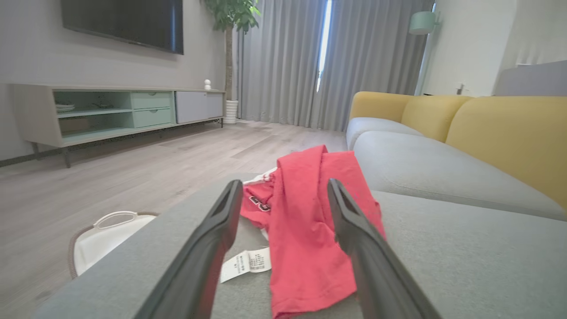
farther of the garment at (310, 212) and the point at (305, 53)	point at (305, 53)
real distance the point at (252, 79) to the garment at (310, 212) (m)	3.9
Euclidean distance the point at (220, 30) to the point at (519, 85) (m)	3.3
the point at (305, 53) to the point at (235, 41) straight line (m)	1.2
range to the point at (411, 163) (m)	0.8
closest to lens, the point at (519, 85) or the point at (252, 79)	point at (519, 85)
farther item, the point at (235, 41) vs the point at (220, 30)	point at (235, 41)
